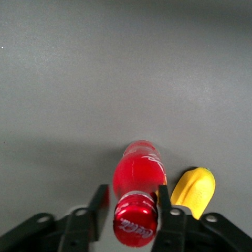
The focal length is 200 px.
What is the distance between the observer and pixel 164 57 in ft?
0.94

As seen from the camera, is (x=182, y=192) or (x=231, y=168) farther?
(x=231, y=168)

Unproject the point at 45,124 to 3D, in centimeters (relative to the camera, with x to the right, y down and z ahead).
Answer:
(-11.8, -0.3, 31.0)

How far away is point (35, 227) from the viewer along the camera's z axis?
99mm

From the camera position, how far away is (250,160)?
287mm

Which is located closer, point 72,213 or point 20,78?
point 72,213

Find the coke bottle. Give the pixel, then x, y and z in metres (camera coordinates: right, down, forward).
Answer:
[136,197], at (0.007, 0.045, 0.127)

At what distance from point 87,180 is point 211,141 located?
19.5 centimetres

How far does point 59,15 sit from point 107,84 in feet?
0.40

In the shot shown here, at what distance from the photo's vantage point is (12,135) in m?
0.32

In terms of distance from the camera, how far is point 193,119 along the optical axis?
0.29 m

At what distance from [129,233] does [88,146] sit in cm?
19.8

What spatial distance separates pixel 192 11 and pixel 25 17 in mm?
239

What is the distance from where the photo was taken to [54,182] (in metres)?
0.32

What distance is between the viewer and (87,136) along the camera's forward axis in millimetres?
306

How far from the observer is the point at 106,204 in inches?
5.73

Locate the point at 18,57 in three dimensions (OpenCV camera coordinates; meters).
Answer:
(-0.156, -0.100, 0.307)

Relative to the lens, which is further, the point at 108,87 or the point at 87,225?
the point at 108,87
